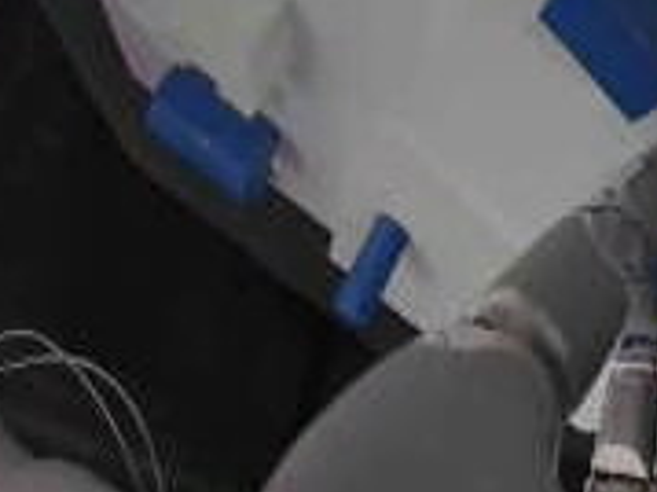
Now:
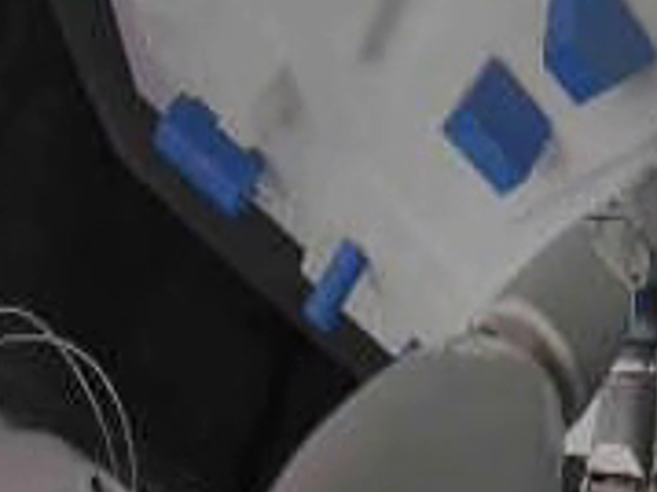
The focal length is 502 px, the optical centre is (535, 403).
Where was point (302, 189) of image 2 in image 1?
[324, 160]
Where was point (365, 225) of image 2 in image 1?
[401, 195]
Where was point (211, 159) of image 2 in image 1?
[212, 137]
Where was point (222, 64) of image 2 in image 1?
[215, 11]
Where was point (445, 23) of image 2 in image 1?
out of view
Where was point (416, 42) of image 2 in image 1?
out of view
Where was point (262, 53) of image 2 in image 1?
out of view
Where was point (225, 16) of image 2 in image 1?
out of view
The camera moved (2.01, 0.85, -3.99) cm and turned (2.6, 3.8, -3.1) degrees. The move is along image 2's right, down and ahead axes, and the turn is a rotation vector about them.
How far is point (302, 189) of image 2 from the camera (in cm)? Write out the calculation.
In image 1: (324, 160)
Lens distortion: too large to triangulate
Estimated depth: about 24.1 cm
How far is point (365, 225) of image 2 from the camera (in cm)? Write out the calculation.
In image 1: (401, 195)
Lens distortion: too large to triangulate
Estimated depth: about 21.0 cm
